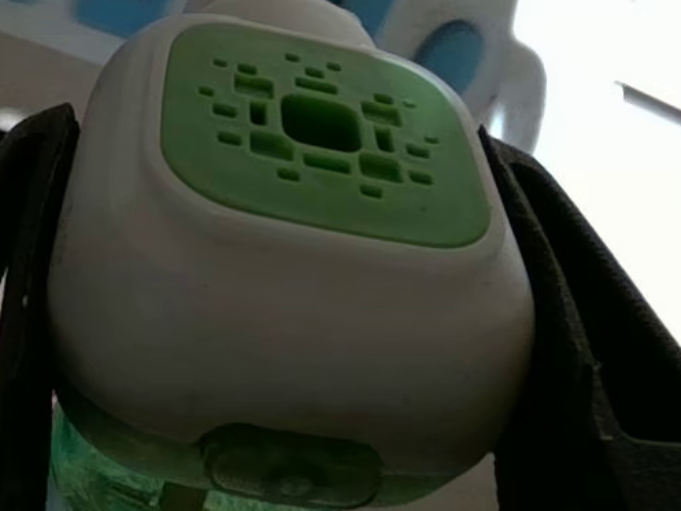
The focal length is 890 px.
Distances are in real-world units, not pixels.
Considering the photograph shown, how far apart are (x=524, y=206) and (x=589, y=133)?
142 millimetres

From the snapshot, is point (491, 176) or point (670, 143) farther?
point (670, 143)

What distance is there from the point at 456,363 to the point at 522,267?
0.014m

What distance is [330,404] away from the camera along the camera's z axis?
3.34 inches

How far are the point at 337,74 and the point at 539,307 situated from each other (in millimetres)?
33

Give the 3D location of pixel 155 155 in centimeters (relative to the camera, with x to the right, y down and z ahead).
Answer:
(-1.8, -1.0, 8.4)

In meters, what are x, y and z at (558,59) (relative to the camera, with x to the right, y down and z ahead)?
(0.050, -0.047, 0.218)

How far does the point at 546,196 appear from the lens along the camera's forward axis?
4.26 inches

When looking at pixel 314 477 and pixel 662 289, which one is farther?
pixel 662 289

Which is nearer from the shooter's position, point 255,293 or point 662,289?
point 255,293

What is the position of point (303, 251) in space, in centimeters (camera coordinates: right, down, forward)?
(-0.4, -0.1, 8.2)

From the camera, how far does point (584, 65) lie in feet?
0.727

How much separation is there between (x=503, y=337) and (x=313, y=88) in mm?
34

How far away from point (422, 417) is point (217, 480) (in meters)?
0.020

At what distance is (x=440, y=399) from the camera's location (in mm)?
87

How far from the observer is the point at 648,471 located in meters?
0.078

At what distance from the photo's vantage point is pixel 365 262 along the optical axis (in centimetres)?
8.4

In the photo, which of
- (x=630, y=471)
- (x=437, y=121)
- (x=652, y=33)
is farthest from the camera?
(x=652, y=33)

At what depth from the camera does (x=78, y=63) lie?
0.204 m

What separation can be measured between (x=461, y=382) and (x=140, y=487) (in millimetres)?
38

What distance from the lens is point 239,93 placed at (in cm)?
9.4

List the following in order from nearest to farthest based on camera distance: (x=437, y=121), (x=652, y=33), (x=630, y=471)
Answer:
1. (x=630, y=471)
2. (x=437, y=121)
3. (x=652, y=33)

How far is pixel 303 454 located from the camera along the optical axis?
0.086 metres
